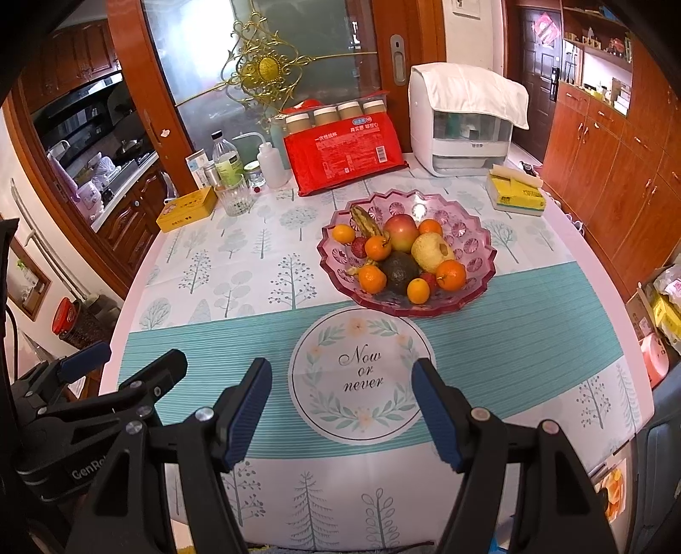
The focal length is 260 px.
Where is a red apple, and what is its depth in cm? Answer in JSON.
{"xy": [402, 232], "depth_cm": 40.6}
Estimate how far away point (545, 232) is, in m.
0.442
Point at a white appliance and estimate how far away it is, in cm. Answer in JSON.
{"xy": [463, 122], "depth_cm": 46.5}
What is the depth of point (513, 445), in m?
0.063
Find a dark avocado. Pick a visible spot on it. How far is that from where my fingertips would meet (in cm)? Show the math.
Where the fingertips would meet: at (343, 365), depth ~ 12.9 cm
Dark avocado: at (398, 270), depth ~ 36.6 cm
Forward = object depth - fingertip depth = 36.6 - 12.9 = 23.7 cm
Right of the fingertips ~ 8.1 cm
Down from the fingertips ~ -6.9 cm
Total distance = sqrt(forward**2 + right**2 + down**2) = sqrt(23.7**2 + 8.1**2 + (-6.9)**2) = 26.0 cm
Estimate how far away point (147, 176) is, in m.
1.306
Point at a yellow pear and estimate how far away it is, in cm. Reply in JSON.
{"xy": [430, 252], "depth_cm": 36.4}
